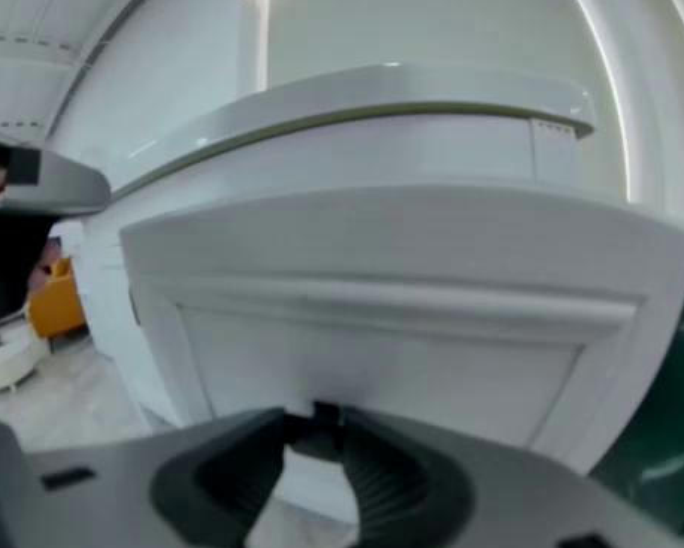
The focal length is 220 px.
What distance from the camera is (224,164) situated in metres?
0.246

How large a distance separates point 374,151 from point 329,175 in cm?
4.9

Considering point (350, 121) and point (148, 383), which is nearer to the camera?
point (350, 121)

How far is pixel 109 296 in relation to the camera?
0.399m

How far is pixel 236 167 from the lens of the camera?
24.2 cm

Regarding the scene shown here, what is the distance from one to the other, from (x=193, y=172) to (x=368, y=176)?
0.775ft

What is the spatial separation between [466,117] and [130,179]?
1.521 ft

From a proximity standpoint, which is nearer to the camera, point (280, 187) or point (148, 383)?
point (280, 187)

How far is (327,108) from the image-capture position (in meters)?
0.192

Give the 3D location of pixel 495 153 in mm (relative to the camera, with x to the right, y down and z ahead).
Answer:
(138, -109, 175)

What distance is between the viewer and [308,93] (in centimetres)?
19.2

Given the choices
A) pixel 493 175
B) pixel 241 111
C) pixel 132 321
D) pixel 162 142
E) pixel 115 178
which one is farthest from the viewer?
pixel 132 321

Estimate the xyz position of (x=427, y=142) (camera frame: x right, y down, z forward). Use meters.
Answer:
(0.079, -0.119, 0.189)

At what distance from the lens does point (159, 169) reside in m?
0.253

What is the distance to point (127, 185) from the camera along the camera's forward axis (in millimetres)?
277

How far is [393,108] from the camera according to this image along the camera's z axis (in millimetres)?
184

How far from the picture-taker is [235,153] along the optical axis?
0.239 meters

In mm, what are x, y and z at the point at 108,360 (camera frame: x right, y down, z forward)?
(-1181, 414, 729)

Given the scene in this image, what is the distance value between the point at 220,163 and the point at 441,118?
0.816 ft

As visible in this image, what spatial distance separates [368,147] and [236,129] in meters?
0.145

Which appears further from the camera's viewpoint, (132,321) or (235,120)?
(132,321)

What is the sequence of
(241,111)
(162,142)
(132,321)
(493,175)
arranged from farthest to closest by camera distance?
1. (132,321)
2. (162,142)
3. (241,111)
4. (493,175)

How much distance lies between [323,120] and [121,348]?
0.729 meters
